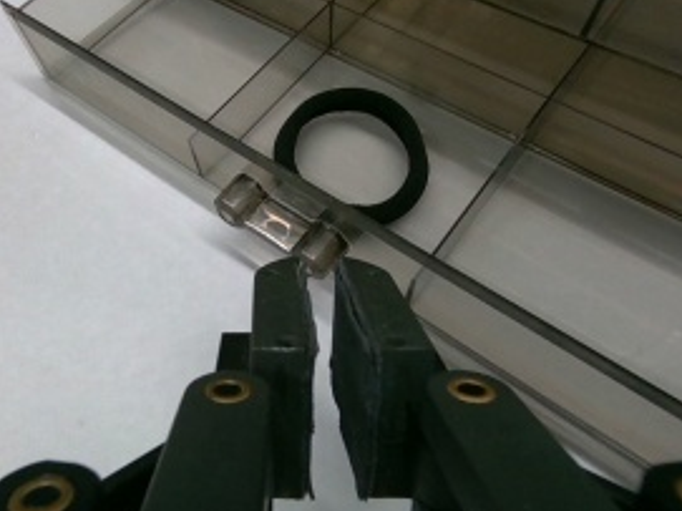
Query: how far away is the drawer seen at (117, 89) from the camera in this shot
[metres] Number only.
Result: 0.148
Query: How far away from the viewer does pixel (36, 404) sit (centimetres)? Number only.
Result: 12.7
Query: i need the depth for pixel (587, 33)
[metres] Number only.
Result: 0.139
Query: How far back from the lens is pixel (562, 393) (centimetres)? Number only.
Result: 12.8
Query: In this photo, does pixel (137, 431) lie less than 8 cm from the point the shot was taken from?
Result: Nope
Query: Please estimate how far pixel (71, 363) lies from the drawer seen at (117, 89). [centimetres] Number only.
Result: 7.7
